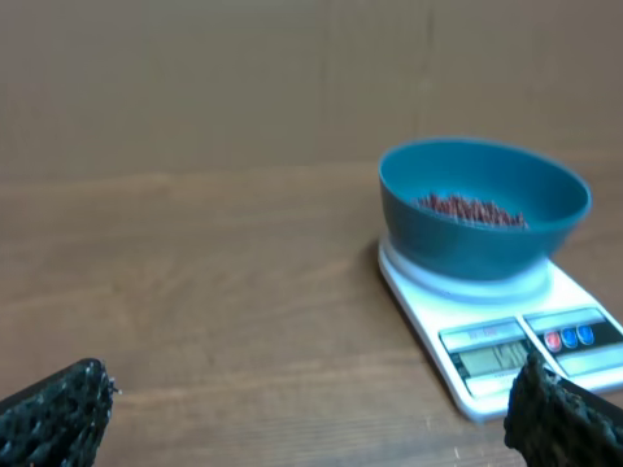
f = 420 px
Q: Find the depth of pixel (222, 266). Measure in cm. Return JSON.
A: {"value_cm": 40.3}
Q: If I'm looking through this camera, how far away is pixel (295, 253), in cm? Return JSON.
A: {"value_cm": 42.2}
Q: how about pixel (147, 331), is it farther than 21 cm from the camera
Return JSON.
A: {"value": true}
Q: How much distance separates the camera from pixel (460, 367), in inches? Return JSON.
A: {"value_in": 11.1}
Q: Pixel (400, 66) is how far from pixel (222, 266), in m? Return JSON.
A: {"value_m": 0.381}
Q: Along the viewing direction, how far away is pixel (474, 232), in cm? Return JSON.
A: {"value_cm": 28.7}
